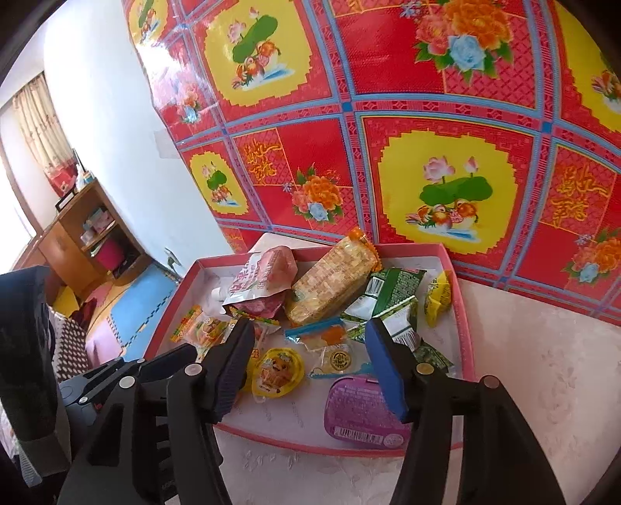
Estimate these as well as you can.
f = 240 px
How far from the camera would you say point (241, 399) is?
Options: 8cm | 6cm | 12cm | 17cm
17cm

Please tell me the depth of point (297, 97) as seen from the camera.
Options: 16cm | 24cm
16cm

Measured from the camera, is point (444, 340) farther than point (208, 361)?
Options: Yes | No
Yes

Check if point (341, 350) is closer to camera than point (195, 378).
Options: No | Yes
No

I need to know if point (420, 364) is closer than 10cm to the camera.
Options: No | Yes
Yes

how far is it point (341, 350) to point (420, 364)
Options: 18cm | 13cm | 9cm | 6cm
9cm

